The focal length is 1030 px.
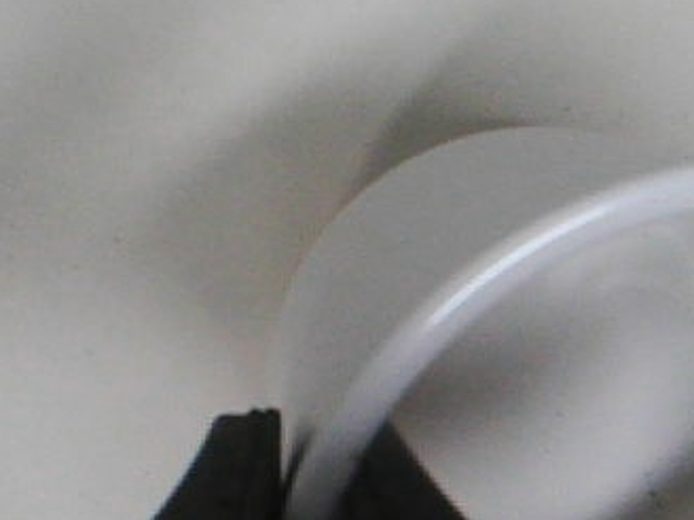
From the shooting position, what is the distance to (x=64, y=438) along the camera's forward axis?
0.622ft

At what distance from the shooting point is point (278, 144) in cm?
19.1

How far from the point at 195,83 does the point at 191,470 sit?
3.95 inches

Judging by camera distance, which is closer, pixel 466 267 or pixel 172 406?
pixel 466 267

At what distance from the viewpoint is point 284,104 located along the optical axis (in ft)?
0.626

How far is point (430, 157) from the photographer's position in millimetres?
192

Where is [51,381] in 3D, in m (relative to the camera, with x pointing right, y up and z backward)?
(-0.054, -0.022, -0.189)

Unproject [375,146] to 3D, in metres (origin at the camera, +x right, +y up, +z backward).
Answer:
(0.005, 0.021, -0.192)

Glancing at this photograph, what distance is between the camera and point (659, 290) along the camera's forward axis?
7.49 inches

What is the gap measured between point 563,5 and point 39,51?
97mm

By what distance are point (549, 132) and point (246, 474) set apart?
0.111 meters

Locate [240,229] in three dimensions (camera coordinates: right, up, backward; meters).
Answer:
(-0.020, 0.006, -0.191)

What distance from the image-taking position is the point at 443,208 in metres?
0.177

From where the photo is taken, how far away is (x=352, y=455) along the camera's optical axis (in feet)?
0.329

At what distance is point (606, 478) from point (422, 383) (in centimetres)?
3.9

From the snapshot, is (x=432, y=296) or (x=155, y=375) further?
(x=155, y=375)

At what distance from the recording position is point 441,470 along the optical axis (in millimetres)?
196

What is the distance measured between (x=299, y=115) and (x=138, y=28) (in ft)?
0.109

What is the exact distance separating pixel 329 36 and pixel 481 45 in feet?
0.093

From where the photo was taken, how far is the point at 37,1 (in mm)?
186

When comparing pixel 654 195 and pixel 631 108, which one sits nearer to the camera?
pixel 654 195
